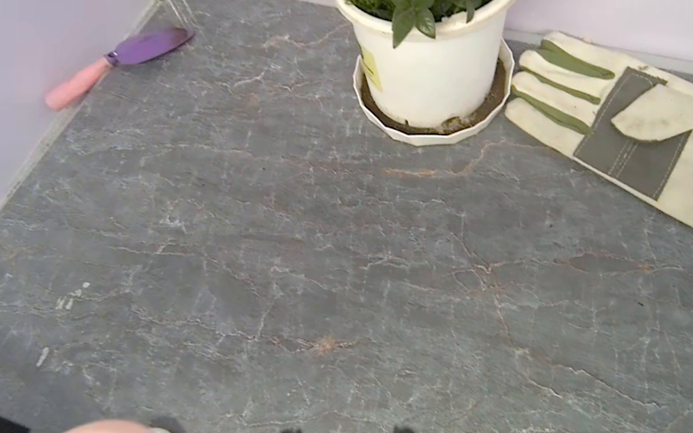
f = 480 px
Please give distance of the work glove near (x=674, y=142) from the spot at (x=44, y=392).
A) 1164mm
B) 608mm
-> B)
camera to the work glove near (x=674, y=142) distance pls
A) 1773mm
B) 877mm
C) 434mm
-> C)
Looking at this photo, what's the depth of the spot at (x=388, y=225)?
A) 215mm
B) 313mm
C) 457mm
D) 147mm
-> C)
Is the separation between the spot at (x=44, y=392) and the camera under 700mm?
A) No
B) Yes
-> B)
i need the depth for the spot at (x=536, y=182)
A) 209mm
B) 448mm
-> B)
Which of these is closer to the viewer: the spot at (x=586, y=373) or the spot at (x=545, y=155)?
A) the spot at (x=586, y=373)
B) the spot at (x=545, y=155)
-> A)
